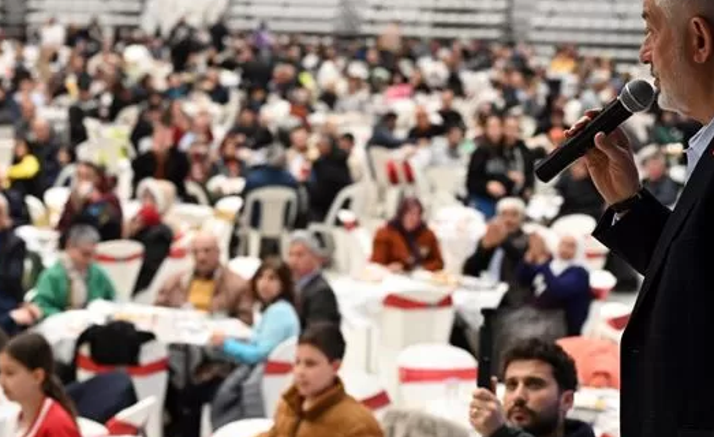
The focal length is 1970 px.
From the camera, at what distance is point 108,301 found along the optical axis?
10.5 metres

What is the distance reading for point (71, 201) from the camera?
12.6 m

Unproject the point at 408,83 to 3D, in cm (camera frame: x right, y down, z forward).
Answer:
(65, -169, 2478)

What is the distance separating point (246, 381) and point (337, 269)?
18.5 feet

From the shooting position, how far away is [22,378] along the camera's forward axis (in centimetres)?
565

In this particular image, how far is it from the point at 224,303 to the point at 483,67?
17.7 metres

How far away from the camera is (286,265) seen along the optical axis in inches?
373

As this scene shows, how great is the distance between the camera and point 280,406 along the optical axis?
6287mm

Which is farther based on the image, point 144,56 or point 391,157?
point 144,56

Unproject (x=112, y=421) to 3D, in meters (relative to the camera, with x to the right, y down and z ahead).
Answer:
(-0.97, 0.81, 7.82)

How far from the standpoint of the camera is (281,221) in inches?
558

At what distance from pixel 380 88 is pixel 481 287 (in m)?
13.5

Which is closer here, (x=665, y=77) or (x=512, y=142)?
(x=665, y=77)

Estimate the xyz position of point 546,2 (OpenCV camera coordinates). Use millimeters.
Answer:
(3234, -3689, 33661)

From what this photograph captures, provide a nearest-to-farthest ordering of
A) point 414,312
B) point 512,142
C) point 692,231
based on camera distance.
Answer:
point 692,231
point 414,312
point 512,142

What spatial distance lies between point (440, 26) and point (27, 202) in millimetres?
20462

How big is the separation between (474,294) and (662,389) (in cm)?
877

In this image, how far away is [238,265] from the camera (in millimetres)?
11301

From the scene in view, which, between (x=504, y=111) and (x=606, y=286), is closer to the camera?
(x=606, y=286)

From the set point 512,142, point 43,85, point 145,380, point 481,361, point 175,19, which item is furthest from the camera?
point 175,19

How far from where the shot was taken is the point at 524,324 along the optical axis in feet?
31.2

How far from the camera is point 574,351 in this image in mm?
8332

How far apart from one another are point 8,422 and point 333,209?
24.4 feet
